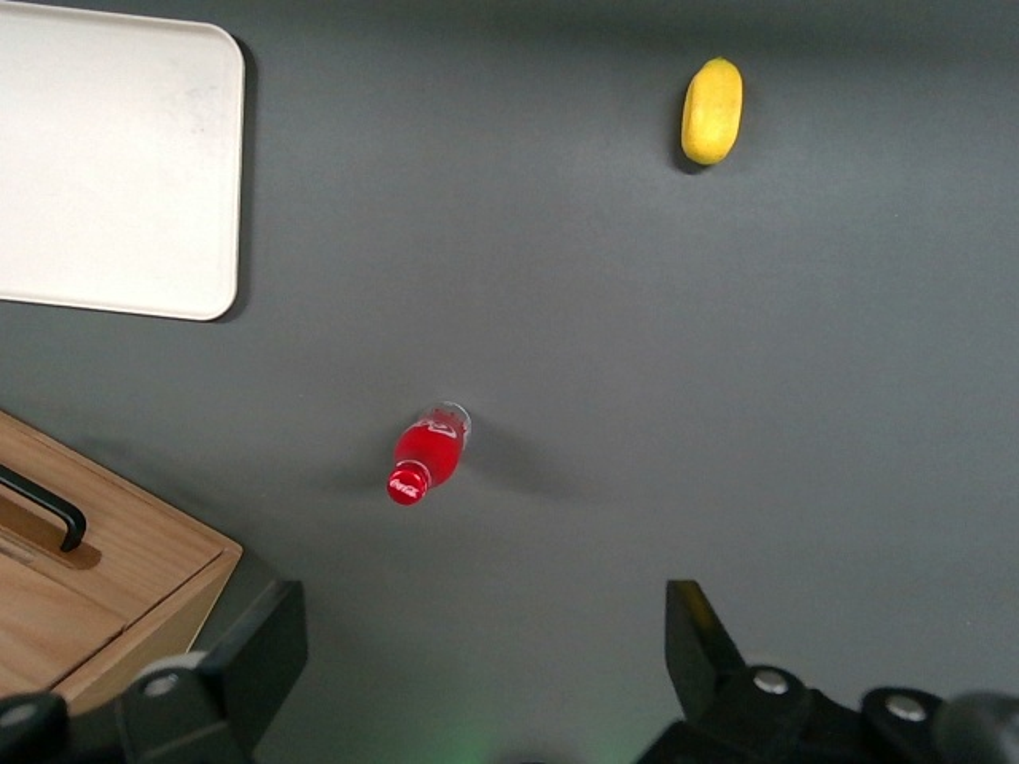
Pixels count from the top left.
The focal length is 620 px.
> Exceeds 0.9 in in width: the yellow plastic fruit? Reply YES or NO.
YES
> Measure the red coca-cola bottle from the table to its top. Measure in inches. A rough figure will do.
8 in
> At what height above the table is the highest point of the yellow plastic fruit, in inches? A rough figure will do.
3 in
